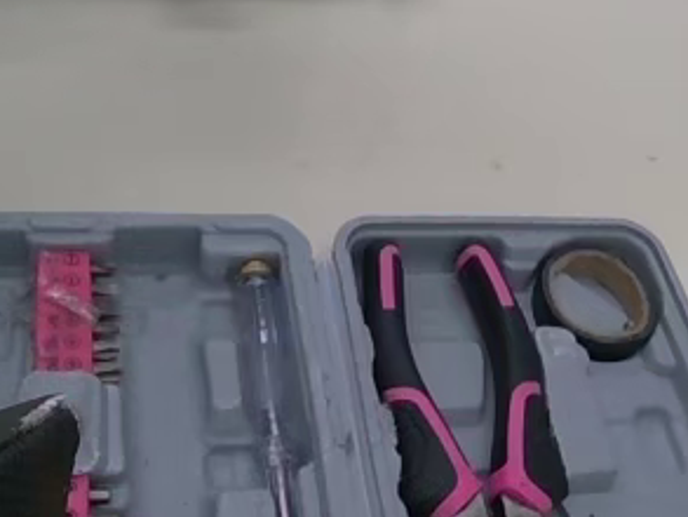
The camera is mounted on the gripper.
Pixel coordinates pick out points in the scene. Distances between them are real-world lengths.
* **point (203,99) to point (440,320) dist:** 0.13 meters
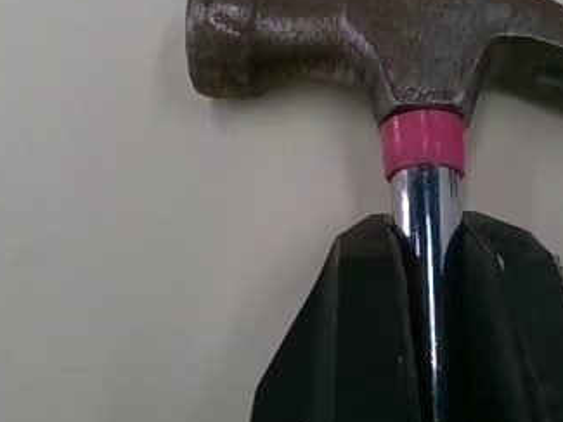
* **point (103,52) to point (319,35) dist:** 0.04 meters
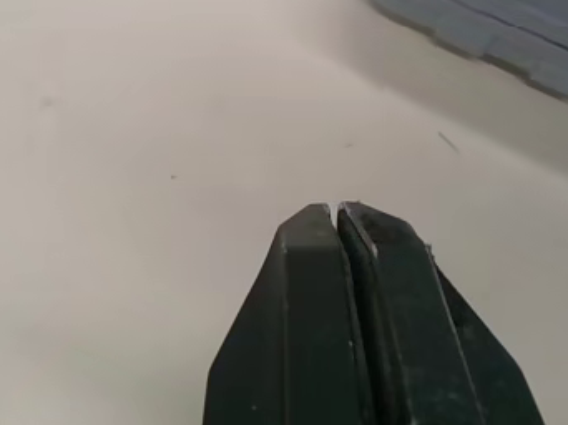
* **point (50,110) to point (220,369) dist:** 0.12 meters
